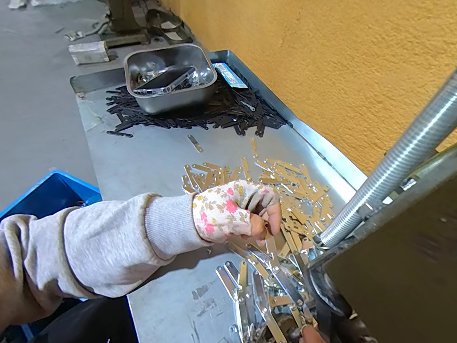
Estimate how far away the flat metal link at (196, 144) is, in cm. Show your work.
Opposite edges: (188, 134), (202, 152)
True size ~ 4.4 cm
Size in the image = sqrt((202 - 188)**2 + (152 - 134)**2) = 23 px
Focal length ~ 230 px
Depth = focal length * true size / size in the image = 230 * 4.4 / 23 = 44.0 cm
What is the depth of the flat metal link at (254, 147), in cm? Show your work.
Opposite edges: (251, 137), (256, 158)
True size ~ 4.2 cm
Size in the image = sqrt((256 - 251)**2 + (158 - 137)**2) = 22 px
Depth = focal length * true size / size in the image = 230 * 4.2 / 22 = 43.9 cm
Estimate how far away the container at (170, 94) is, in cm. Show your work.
Opposite edges: (125, 79), (217, 79)
True size ~ 20.7 cm
Size in the image = 217 - 125 = 92 px
Depth = focal length * true size / size in the image = 230 * 20.7 / 92 = 51.8 cm
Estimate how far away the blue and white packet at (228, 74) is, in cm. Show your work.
Opposite edges: (217, 62), (241, 88)
True size ~ 9.0 cm
Size in the image = sqrt((241 - 217)**2 + (88 - 62)**2) = 35 px
Depth = focal length * true size / size in the image = 230 * 9.0 / 35 = 59.1 cm
